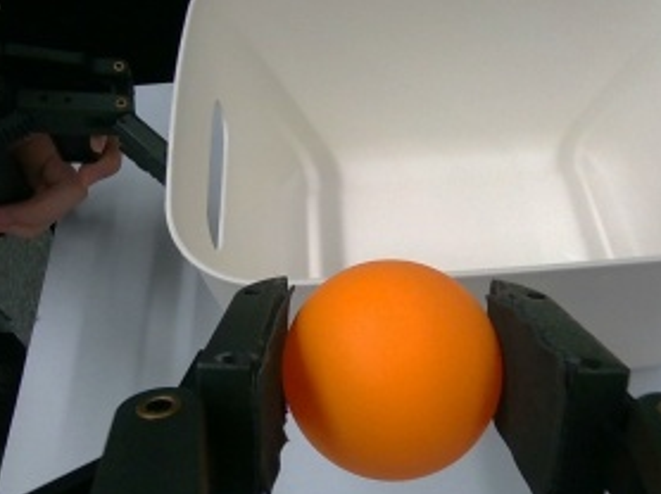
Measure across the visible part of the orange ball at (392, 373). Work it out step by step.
Actual size ≈ 3.6 cm
Opposite edges: (392, 262), (392, 478)
Size in pixels = 478 - 262 = 216 px
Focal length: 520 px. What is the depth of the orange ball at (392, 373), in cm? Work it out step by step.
Depth = focal length * actual size / size in pixels = 520 * 3.6 / 216 = 8.7 cm
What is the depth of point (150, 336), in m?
0.317
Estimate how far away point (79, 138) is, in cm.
26.1
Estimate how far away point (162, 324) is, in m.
0.321
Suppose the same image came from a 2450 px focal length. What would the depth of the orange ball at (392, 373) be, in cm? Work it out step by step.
Depth = focal length * actual size / size in pixels = 2450 * 3.6 / 216 = 40.8 cm
